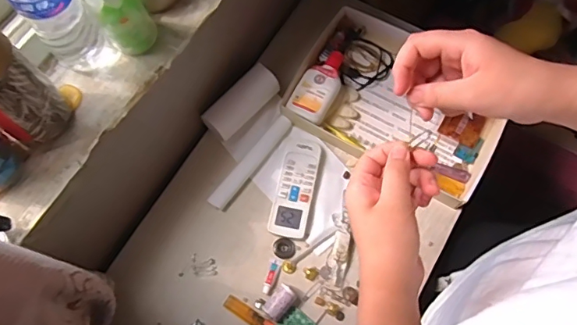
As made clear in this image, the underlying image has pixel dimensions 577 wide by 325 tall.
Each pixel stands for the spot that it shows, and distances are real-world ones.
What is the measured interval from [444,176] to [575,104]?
37.2 cm

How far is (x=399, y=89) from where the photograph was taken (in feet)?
1.269

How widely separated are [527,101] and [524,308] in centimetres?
14.4

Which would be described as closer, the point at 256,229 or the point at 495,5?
the point at 256,229

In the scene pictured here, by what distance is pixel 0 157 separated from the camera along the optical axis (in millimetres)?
516

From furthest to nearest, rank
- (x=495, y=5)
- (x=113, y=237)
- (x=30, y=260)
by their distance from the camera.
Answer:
(x=495, y=5)
(x=113, y=237)
(x=30, y=260)

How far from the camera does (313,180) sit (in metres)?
0.710

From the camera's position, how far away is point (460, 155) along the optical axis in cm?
72.8

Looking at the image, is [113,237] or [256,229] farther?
[256,229]

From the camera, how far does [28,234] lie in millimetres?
524

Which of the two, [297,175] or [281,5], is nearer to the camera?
[297,175]

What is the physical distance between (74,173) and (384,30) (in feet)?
1.689

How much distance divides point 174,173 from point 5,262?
0.363 metres

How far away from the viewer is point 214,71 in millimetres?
702

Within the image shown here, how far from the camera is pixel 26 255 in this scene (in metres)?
0.392

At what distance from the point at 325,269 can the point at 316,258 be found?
0.063 ft

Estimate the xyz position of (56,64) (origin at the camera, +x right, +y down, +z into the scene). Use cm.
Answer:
(-28.1, -11.9, 58.5)

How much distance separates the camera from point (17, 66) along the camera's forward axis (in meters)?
0.487

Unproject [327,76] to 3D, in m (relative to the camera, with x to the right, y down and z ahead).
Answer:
(0.060, -0.132, 0.739)

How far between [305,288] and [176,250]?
19.2cm

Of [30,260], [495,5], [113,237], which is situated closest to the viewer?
[30,260]

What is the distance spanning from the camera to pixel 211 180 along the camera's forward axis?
2.386 feet

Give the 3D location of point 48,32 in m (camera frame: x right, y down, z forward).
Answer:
(-0.254, -0.137, 0.511)
